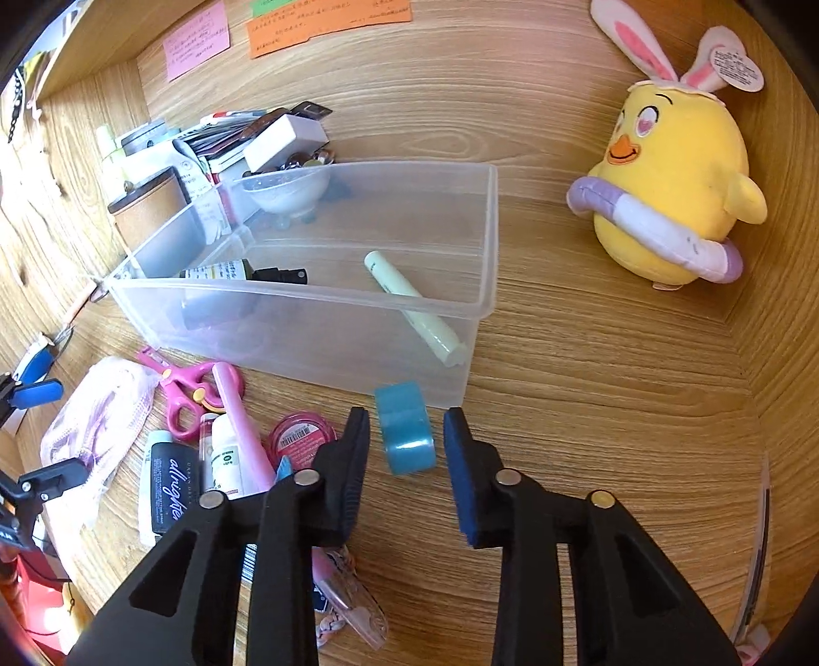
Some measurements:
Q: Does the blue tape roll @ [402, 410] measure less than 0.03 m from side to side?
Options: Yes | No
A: Yes
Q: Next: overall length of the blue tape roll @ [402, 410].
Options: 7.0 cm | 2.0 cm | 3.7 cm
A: 3.7 cm
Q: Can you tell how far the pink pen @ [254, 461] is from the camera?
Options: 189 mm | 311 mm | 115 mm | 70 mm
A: 115 mm
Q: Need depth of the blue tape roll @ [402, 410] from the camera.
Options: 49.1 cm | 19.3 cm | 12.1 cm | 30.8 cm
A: 12.1 cm
